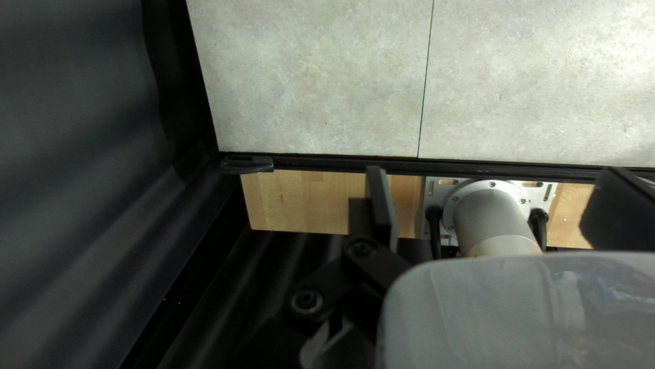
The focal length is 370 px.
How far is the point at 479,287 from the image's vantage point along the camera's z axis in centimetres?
7.4

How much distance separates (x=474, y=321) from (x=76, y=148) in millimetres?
564

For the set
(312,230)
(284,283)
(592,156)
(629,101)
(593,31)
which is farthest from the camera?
(284,283)

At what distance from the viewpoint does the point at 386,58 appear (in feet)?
1.515

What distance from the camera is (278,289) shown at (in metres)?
0.813

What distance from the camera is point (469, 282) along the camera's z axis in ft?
0.246

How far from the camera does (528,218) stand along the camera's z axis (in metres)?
0.549

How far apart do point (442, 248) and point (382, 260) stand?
0.517 m

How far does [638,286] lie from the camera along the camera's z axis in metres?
0.072

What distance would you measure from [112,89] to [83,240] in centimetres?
22.4

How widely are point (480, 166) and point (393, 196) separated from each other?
133 millimetres

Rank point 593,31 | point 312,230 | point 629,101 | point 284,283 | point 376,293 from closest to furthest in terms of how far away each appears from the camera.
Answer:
point 376,293
point 593,31
point 629,101
point 312,230
point 284,283

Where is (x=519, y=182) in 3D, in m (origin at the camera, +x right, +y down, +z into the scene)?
(0.271, -0.006, 0.520)

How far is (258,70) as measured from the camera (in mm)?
494

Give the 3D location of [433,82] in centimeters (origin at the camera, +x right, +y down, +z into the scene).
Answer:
(13.4, -13.3, 47.0)

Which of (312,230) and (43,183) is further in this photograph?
(312,230)

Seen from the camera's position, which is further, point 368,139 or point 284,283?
point 284,283

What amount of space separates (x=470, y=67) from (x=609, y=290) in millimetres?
434

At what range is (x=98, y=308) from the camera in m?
0.597

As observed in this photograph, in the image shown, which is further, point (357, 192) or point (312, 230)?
point (312, 230)

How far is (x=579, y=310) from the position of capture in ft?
0.223

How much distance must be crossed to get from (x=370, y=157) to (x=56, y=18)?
16.67 inches

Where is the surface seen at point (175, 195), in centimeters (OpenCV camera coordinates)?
(-32.1, 1.9, 77.3)
